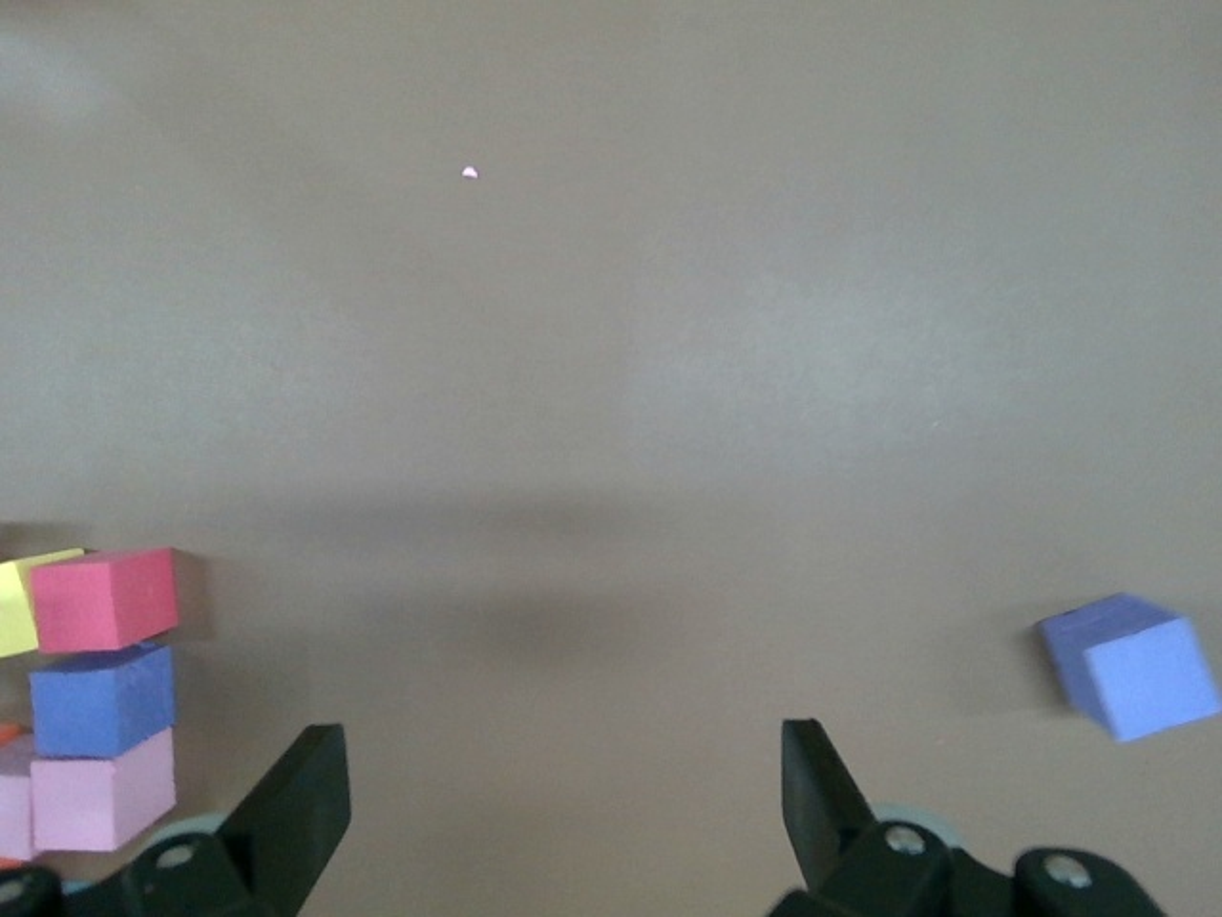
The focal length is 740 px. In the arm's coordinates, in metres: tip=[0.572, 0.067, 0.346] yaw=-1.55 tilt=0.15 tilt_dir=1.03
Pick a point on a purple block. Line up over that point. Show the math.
Purple block: pixel (1127, 654)
Where the gripper would land: (658, 529)
Error right in the picture ≈ 0.273 m
Error up in the picture ≈ -0.065 m
Picture right, in the arm's axes = (cos(yaw), sin(yaw)) = (cos(-1.55), sin(-1.55)) = (0.021, -1.000)
Picture up, in the arm's axes = (-sin(yaw), cos(yaw)) = (1.000, 0.021)
Move = error right · picture right + error up · picture up = 0.273 · (0.021, -1.000) + (-0.065) · (1.000, 0.021) = (-0.059, -0.274) m
Goal = tip + move = (0.572, 0.067) + (-0.059, -0.274) = (0.513, -0.207) m
Length of the move = √((-0.059)² + (-0.274)²) = 0.280 m
Lined up to begin with (within 0.02 m)? 0.280 ≥ 0.02, so no
